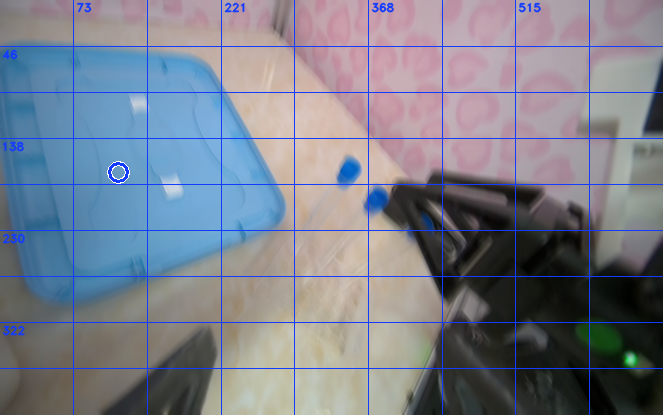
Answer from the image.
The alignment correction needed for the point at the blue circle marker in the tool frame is 23.3 centimetres to the left and 0.1 centimetres up.
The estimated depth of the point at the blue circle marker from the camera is 26.8 centimetres.
